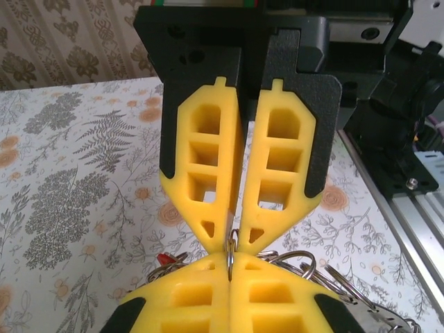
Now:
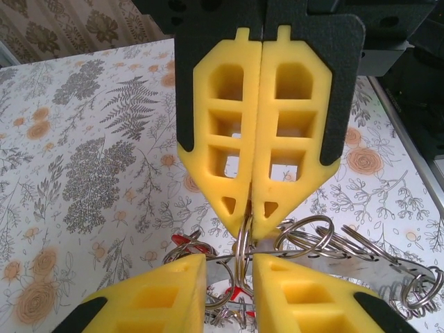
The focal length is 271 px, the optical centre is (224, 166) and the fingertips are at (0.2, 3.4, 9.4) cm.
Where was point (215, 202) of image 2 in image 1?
[195, 225]
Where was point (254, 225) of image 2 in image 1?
[238, 249]
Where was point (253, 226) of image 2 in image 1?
[237, 249]
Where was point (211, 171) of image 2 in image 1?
[190, 196]
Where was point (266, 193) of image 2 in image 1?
[253, 220]
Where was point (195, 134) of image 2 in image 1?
[177, 163]
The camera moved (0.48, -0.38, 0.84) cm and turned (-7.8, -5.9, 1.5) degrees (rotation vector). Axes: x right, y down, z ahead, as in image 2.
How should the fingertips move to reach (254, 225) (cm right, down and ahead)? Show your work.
Match in image 1: (238, 249)
Lens distortion: small
Corrected for the turn = (238, 249) rotated by (7.8, 5.9, -1.5) degrees = (267, 210)
Parallax in y = 210 - 225 = -15 px
Pixels from centre = 210 - 166 = 44 px
Depth = (focal length * move down - pixels from centre * move ahead) / parallax = (271 * (-0.38) - 44 * 0.84) / (-15) = (-102.98 - 36.96) / (-15) = -139.94 / (-15) = 9.3 cm
Right of the camera = (x - centre x) * depth / focal length = (254 - 224) * 9.3 / 271 = 1.0 cm
Down from the camera = (y - centre y) * depth / focal length = (225 - 166) * 9.3 / 271 = 2.0 cm
Offset = (right, down, depth) - fingertips = (1.0, 2.0, 9.3) - (0.2, 3.4, 9.4) = (0.8, -1.4, -0.1) cm
Between the fingers? maybe
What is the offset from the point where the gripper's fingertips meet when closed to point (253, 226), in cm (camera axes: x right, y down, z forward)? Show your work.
Match in image 1: (237, 249)
Lens distortion: small
Corrected for the turn = (237, 249) rotated by (7.8, 5.9, -1.5) degrees = (266, 210)
Parallax in y = 210 - 226 = -16 px
Pixels from centre = 210 - 166 = 44 px
Depth = (focal length * move down - pixels from centre * move ahead) / parallax = (271 * (-0.38) - 44 * 0.84) / (-16) = (-102.98 - 36.96) / (-16) = -139.94 / (-16) = 8.7 cm
Right of the camera = (x - centre x) * depth / focal length = (253 - 224) * 8.7 / 271 = 0.9 cm
Down from the camera = (y - centre y) * depth / focal length = (226 - 166) * 8.7 / 271 = 1.9 cm
Offset = (right, down, depth) - fingertips = (0.9, 1.9, 8.7) - (0.2, 3.4, 9.4) = (0.7, -1.5, -0.7) cm
Between the fingers? maybe
